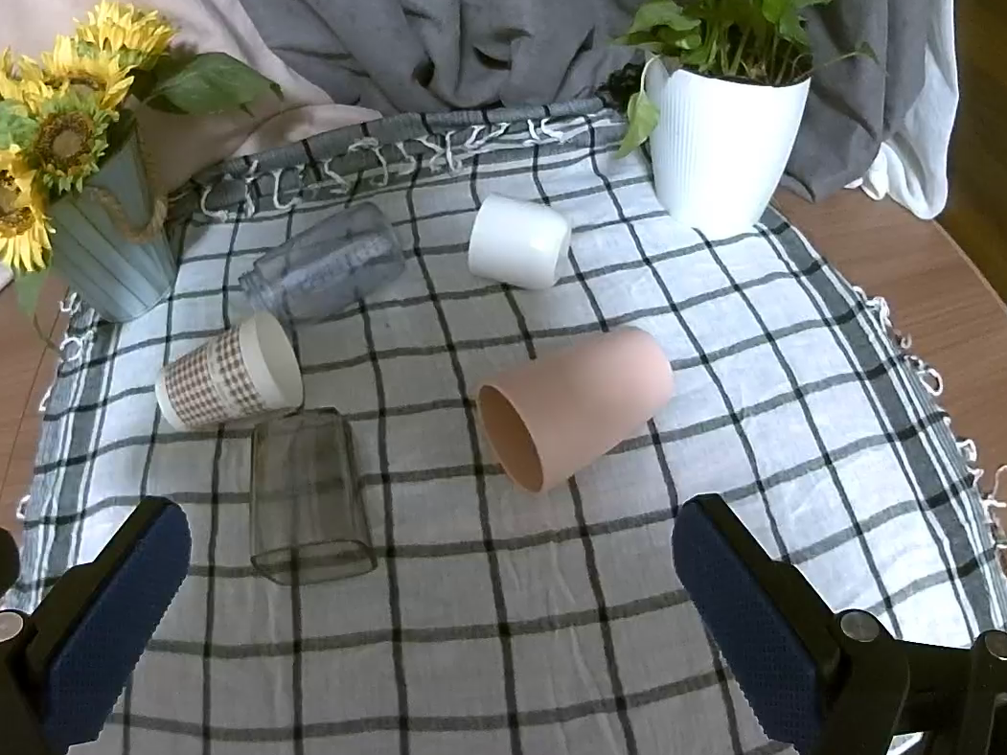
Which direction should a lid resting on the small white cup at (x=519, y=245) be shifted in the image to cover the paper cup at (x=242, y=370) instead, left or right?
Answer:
Left
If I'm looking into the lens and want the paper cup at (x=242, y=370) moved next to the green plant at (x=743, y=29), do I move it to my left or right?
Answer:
Left
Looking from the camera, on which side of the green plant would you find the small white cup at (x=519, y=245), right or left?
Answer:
Left
